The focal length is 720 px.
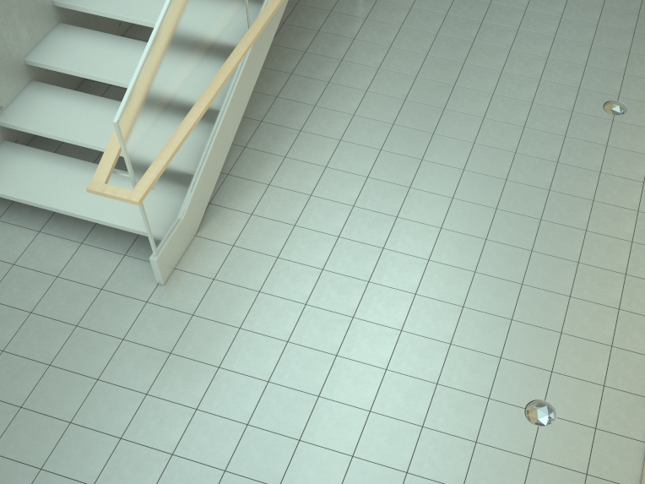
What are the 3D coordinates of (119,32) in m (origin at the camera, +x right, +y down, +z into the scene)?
(-1.68, -1.65, 6.85)

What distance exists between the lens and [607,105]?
6.19 m

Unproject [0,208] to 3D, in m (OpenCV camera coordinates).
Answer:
(-2.24, -0.20, 5.40)

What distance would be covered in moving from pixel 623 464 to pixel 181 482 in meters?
2.50

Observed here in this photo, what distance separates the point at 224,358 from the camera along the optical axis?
443 centimetres

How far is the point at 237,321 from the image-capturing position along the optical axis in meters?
4.64

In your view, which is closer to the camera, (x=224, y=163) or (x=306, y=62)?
(x=224, y=163)

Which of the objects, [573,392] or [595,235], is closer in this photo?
[573,392]

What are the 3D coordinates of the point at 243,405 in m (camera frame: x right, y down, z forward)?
(-0.47, 0.94, 4.17)

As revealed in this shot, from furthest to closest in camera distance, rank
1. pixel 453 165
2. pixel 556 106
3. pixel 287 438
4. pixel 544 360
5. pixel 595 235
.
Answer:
1. pixel 556 106
2. pixel 453 165
3. pixel 595 235
4. pixel 544 360
5. pixel 287 438

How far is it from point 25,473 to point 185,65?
2529mm

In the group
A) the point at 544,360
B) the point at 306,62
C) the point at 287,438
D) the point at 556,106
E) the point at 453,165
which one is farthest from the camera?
the point at 306,62

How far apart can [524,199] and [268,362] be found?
7.55 feet

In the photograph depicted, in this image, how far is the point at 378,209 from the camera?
535 cm

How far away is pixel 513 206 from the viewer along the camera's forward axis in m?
5.36

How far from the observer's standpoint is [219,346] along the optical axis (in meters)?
4.49

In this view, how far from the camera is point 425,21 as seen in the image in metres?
7.04

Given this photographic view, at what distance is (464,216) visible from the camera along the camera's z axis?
17.4 feet

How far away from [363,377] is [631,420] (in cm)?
162

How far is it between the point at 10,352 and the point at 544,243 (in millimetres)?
3562

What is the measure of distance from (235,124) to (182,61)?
89cm

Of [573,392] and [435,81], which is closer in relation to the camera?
[573,392]

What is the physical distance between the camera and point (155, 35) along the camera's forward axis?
14.2 ft
